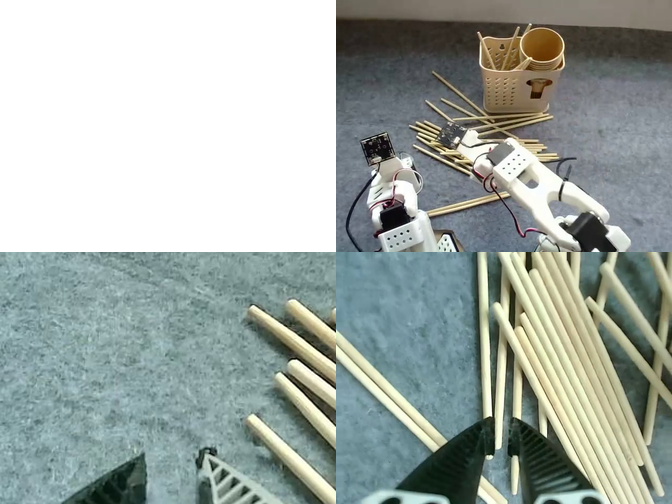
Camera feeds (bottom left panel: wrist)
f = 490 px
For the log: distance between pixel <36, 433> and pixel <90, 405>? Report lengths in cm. 2.2 centimetres
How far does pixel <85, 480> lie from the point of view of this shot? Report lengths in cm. 16.7 centimetres
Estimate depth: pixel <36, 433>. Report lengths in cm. 17.6 centimetres
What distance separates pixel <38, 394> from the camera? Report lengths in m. 0.183 metres
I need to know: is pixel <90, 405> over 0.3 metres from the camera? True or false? false
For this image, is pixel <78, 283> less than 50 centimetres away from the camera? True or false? true
